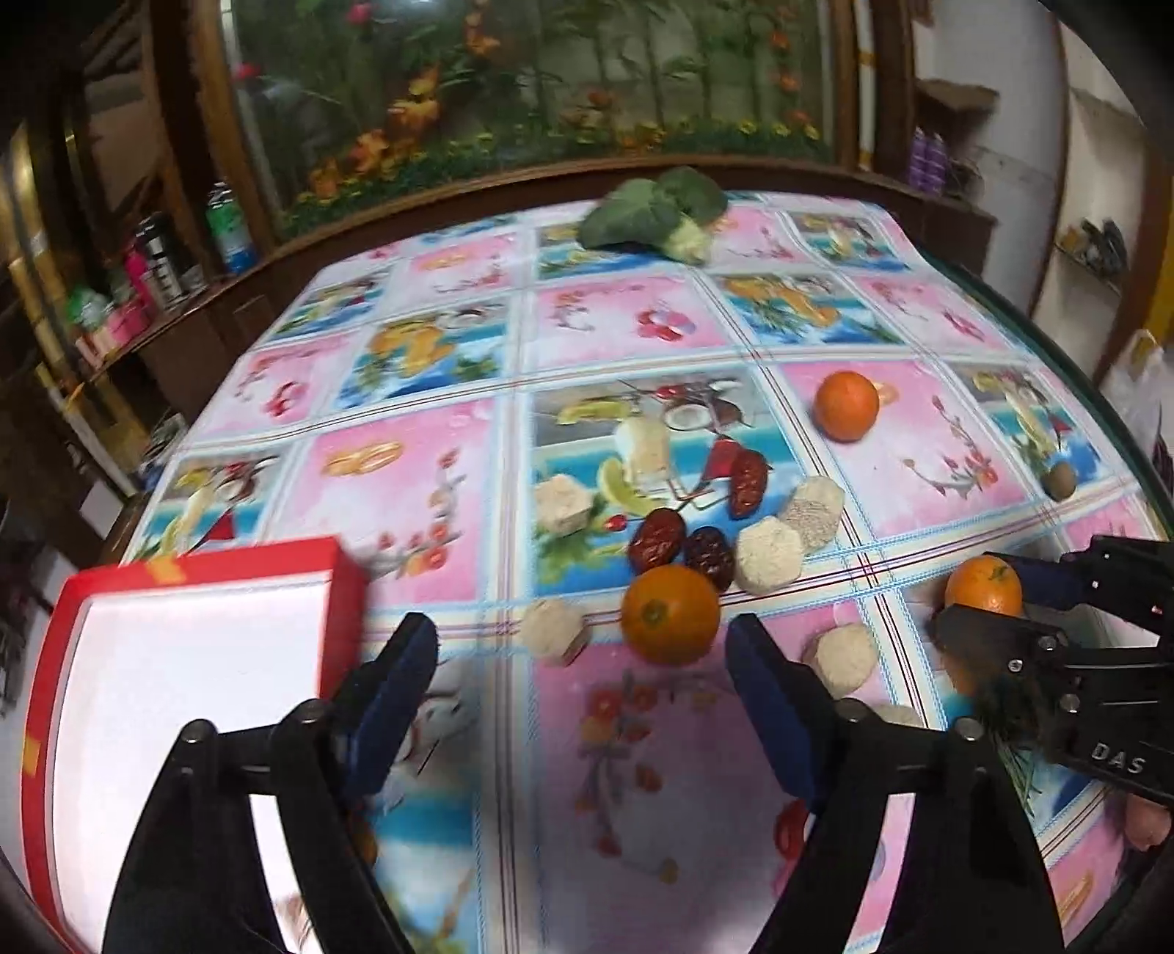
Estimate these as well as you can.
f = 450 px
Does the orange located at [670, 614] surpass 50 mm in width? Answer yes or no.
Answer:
No.
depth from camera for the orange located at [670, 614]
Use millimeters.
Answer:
129
